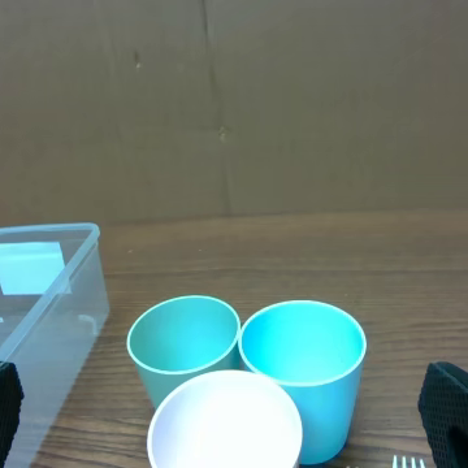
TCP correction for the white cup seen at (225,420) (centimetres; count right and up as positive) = (+0.5, -11.3)
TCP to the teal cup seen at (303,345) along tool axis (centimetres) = 16.5
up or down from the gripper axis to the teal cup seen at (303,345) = down
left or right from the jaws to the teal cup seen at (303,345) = right
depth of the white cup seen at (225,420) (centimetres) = 22.3
